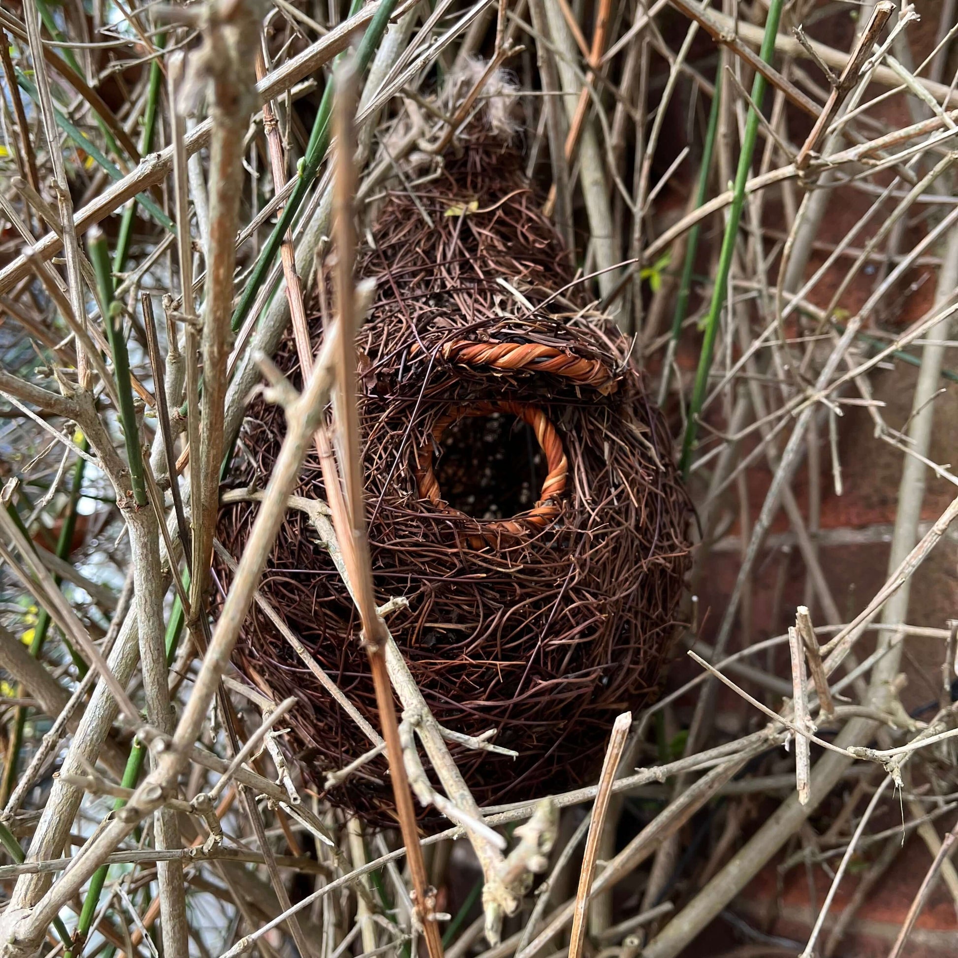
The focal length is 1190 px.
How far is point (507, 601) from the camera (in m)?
0.33
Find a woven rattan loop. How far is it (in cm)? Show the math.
Position in the image: (532, 360)
Edge pixels: (444, 347), (613, 377)
Span in the image = √((613 - 444)² + (377 - 347)²) = 172 px
Actual span ≈ 4.8 cm
Distance = focal length · actual span / span in the image = 1190 · 4.8 / 172 = 33.2 cm
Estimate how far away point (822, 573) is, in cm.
46.7
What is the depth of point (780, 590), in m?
0.48
